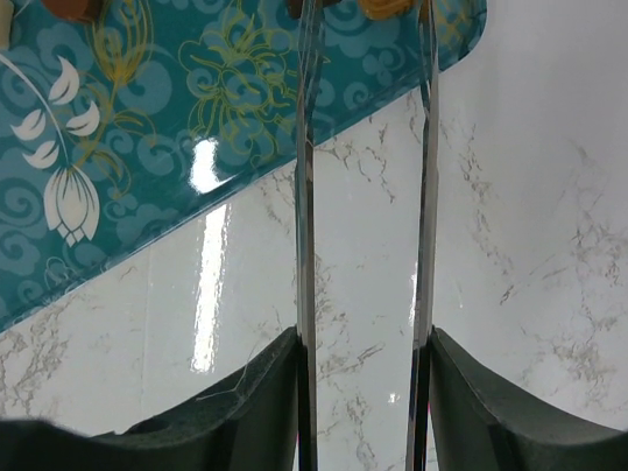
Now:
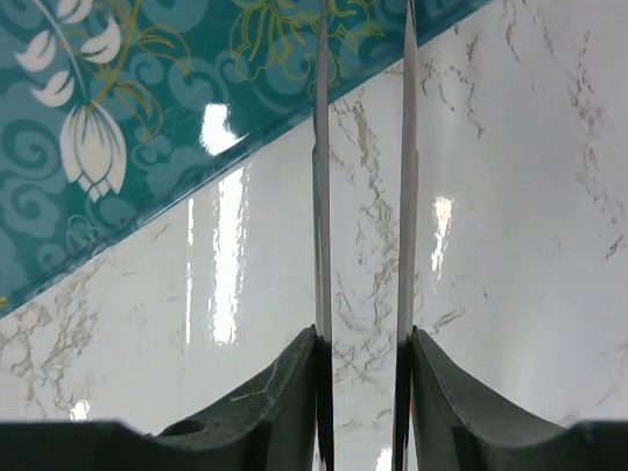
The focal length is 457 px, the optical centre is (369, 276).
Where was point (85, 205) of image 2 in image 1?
[62, 249]
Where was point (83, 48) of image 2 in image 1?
[68, 124]
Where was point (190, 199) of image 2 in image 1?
[152, 247]
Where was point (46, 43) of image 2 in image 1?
[37, 119]
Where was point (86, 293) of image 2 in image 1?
[58, 323]
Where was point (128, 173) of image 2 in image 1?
[100, 223]
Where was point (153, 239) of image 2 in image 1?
[119, 278]
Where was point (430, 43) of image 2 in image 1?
[349, 129]
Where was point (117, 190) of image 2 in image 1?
[90, 237]
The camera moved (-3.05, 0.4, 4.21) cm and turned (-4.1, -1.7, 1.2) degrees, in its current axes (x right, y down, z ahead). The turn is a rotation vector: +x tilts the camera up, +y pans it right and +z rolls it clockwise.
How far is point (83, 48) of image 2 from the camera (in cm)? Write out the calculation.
In image 1: (68, 124)
Lens distortion: small
With the camera's turn undone = (68, 124) rotated by (4.1, 1.7, -1.2) degrees = (76, 96)
Disparity in y = 96 - 48 = 48 px
Pixels from centre = 96 - 276 = -180 px
Depth = (focal length * move down - pixels from centre * move ahead) / disparity = (457 * 0.4 - (-180) * 4.21) / 48 = (182.8 - (-757.8)) / 48 = 940.6 / 48 = 19.6 cm
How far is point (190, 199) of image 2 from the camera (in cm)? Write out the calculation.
In image 1: (152, 247)
Lens distortion: small
With the camera's turn undone = (152, 247) rotated by (4.1, 1.7, -1.2) degrees = (166, 219)
Disparity in x = 166 - 190 = -24 px
Pixels from centre = 166 - 369 = -203 px
Depth = (focal length * move right - pixels from centre * move ahead) / disparity = (457 * (-3.05) - (-203) * 4.21) / (-24) = (-1393.85 - (-854.63)) / (-24) = -539.22 / (-24) = 22.5 cm
